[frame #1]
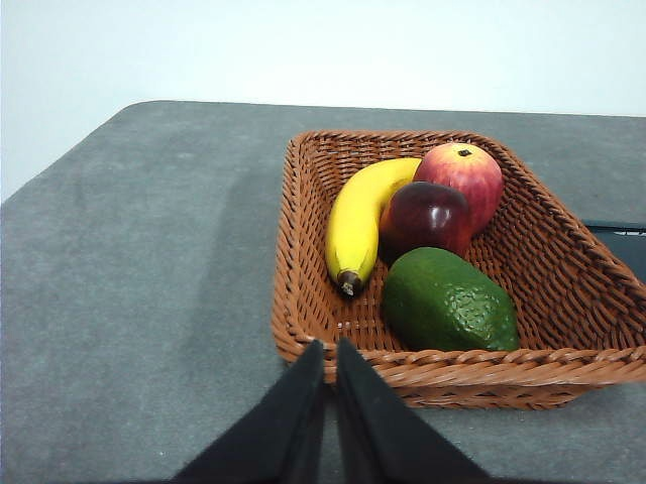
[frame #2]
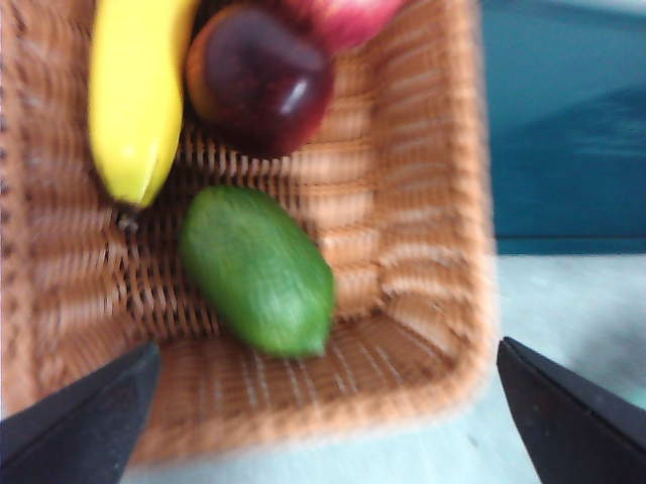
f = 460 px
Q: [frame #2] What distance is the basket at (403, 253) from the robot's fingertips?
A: roughly 12.3 cm
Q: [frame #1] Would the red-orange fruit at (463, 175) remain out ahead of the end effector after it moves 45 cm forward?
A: No
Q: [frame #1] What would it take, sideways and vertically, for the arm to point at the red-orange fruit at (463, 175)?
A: 9.6 cm to the right and 0.0 cm up.
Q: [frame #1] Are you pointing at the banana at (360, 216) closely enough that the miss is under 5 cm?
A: Yes
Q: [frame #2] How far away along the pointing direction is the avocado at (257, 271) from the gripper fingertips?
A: The avocado at (257, 271): 7.2 cm.
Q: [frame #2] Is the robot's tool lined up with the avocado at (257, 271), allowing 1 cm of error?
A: No
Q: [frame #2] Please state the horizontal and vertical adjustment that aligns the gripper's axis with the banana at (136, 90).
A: You'd go 8.2 cm to the left and 6.3 cm up.
